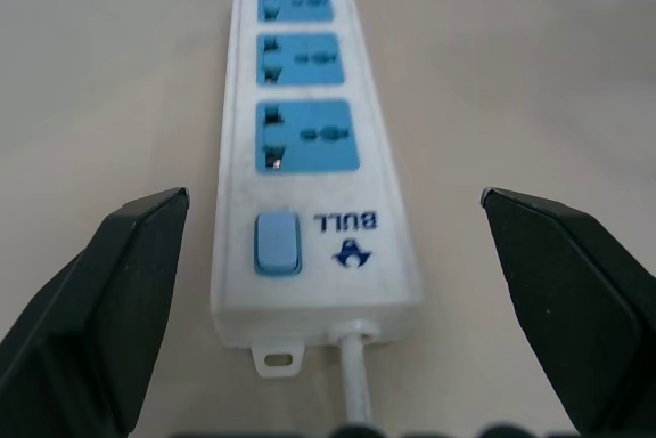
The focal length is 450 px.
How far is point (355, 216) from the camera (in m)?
0.13
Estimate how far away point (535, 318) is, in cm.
8.4
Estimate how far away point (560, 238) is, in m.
0.08
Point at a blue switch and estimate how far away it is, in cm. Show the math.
Position in the image: (277, 241)
Endpoints: (277, 211), (277, 275)
Apparent span = 275 - 211 = 64 px
Actual span ≈ 1.7 cm
Distance from the camera = focal length · actual span / apparent span = 450 · 1.7 / 64 = 12.0 cm
